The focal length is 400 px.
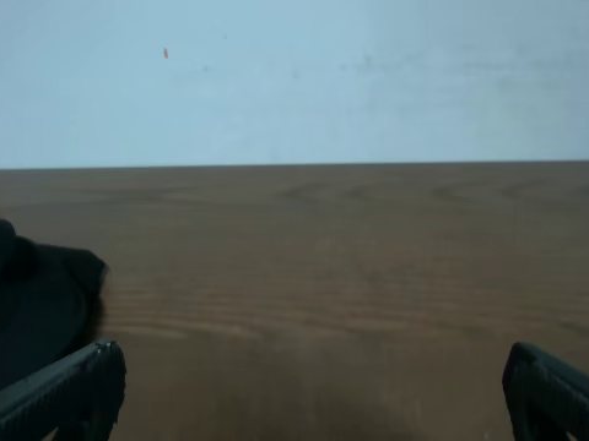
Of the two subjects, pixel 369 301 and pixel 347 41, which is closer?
pixel 369 301

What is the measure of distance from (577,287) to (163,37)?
56.2cm

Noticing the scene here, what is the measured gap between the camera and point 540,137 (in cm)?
58.0

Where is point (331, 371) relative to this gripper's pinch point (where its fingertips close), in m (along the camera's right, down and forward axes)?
(0.025, 0.076, 0.192)

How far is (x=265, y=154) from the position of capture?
0.614 metres

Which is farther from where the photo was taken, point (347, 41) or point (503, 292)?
point (347, 41)

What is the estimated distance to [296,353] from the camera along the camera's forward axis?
0.996 ft

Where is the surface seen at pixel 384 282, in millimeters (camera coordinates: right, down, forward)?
(85, 58, 369)

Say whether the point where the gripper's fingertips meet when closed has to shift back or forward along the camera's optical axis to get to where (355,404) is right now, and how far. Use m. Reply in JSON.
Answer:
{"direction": "forward", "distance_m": 0.168}

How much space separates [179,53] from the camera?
54.7 cm

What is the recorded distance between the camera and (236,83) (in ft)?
1.849

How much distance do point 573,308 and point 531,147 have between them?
13.46 inches

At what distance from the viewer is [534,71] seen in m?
0.534

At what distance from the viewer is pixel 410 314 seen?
33.3cm

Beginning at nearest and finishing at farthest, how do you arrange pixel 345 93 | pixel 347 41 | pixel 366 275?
1. pixel 366 275
2. pixel 347 41
3. pixel 345 93

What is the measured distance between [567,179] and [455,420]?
1.444 feet

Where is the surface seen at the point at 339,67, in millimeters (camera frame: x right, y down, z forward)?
(62, -210, 545)

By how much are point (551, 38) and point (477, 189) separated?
22.3 cm

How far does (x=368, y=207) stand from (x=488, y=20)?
29.4cm

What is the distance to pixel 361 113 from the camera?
57.5 cm

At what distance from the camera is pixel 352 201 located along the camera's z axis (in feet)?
1.663

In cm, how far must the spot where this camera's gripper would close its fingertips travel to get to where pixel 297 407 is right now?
19.3

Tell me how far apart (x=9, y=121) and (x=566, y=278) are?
2.468ft

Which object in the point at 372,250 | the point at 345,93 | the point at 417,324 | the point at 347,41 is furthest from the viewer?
the point at 345,93

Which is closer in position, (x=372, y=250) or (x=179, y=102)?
(x=372, y=250)

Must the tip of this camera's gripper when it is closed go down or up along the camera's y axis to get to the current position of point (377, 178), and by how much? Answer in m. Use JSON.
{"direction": "up", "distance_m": 0.094}

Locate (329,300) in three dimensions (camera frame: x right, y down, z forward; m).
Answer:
(0.031, 0.071, 0.351)
